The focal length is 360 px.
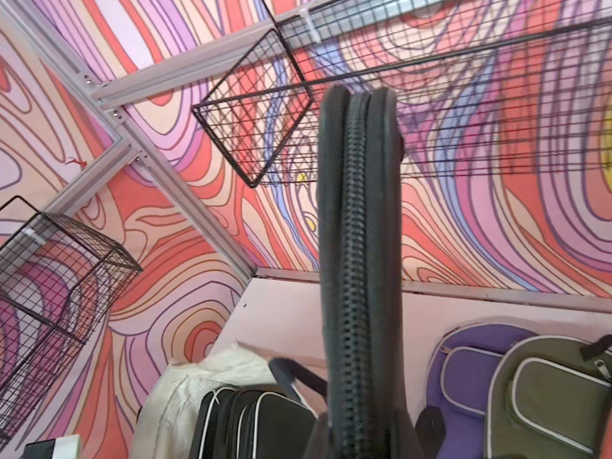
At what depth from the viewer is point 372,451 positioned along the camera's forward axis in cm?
7.7

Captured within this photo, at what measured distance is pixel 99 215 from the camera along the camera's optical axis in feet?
2.281

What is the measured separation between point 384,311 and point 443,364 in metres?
0.481

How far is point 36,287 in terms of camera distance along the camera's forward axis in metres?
0.624

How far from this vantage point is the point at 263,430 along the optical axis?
0.441 meters

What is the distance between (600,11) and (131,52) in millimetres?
612

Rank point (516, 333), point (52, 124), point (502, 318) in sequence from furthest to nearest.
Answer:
point (52, 124) > point (502, 318) > point (516, 333)

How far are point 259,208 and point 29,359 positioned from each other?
16.52 inches

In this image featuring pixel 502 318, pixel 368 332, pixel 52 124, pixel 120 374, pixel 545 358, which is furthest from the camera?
pixel 120 374

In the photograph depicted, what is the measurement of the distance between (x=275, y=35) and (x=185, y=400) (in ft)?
1.438

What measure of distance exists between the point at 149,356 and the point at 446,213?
2.070 ft

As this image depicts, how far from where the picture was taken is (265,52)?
41.6 centimetres

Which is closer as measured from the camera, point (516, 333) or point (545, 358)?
point (545, 358)

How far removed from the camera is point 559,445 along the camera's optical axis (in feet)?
1.189

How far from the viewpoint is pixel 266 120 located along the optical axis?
0.561m

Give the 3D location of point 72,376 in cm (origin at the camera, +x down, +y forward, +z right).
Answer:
(23.2, 66.9, -38.6)

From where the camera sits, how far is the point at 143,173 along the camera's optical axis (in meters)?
0.751

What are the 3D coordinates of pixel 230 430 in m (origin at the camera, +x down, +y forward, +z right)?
(0.228, 0.452, -0.088)

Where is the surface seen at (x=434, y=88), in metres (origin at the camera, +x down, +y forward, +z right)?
(-0.154, 0.398, 0.152)

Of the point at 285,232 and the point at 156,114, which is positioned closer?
the point at 156,114

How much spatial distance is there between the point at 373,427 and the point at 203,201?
2.552 feet

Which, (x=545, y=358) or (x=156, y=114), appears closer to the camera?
(x=545, y=358)

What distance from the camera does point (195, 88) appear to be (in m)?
0.584
